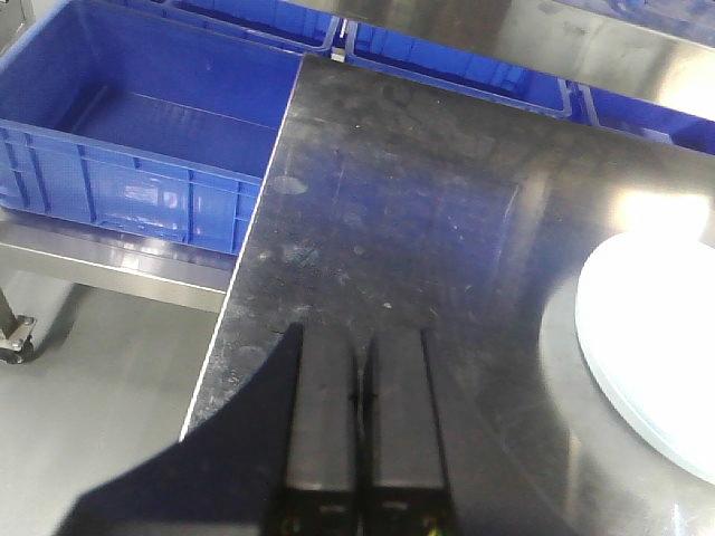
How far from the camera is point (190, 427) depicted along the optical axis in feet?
0.869

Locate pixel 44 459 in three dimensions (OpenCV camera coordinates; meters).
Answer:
(-0.520, 0.374, 0.963)

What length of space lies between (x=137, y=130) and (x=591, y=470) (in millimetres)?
872

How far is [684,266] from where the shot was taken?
0.419 metres

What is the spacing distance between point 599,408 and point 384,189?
197 millimetres

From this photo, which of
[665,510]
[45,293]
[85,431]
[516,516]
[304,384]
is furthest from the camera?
[45,293]

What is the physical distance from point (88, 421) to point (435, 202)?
893 mm

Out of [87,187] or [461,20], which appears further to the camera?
[87,187]

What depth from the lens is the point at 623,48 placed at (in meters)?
0.442

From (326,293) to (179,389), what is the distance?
0.873 metres

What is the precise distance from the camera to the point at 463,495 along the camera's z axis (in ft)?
0.223

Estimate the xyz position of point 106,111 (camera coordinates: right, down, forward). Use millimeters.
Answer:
(-413, -228, 964)

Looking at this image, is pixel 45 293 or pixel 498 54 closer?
pixel 498 54

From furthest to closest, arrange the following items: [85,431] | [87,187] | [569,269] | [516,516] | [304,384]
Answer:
[85,431] > [87,187] > [569,269] > [304,384] > [516,516]

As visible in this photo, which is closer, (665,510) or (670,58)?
(665,510)

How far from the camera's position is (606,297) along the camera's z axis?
0.370 m

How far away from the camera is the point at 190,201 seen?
2.464ft

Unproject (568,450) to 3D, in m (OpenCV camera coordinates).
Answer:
(0.121, 0.114, 0.305)

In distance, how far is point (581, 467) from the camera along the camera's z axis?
30.1cm

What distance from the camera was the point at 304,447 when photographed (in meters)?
0.079

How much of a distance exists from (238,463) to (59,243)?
0.801 meters

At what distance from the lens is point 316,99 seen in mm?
458

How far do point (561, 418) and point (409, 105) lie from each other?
0.921ft
